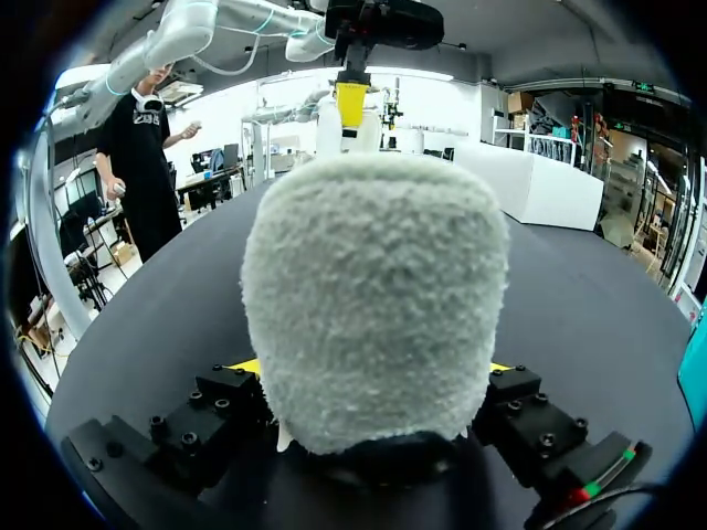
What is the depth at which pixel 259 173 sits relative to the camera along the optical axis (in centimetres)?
174.5

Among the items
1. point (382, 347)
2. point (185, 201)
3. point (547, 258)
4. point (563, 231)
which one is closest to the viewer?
point (382, 347)

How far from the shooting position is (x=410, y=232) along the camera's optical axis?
0.147 ft

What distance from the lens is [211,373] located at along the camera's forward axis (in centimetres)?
6.4

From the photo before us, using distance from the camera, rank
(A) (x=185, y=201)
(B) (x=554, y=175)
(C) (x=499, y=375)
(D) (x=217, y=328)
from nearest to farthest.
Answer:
(C) (x=499, y=375), (D) (x=217, y=328), (B) (x=554, y=175), (A) (x=185, y=201)

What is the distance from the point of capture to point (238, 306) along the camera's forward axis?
0.582ft

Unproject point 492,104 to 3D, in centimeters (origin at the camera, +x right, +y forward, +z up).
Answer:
(251.4, 335.7, 345.2)

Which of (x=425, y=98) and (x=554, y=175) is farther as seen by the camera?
(x=425, y=98)

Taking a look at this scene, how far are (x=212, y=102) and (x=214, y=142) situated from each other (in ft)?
3.218

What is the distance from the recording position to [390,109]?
1.316 metres

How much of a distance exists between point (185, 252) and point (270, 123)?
5.750ft

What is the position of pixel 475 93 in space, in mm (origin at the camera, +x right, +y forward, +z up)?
(2133, 3292, 3611)

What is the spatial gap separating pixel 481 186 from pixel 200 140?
5.344 meters

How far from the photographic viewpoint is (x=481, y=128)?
3600mm

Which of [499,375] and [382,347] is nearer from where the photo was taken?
[382,347]

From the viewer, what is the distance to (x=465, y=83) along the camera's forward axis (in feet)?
10.490

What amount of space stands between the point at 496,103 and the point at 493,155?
16.215 feet

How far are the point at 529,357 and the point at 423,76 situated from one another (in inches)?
191.93

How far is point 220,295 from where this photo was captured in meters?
0.189

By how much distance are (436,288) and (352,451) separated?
0.049 metres

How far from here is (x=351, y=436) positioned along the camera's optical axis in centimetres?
5.0

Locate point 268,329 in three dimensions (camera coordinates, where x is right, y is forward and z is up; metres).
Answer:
(-0.025, 0.052, -0.014)

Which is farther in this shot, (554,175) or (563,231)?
(563,231)
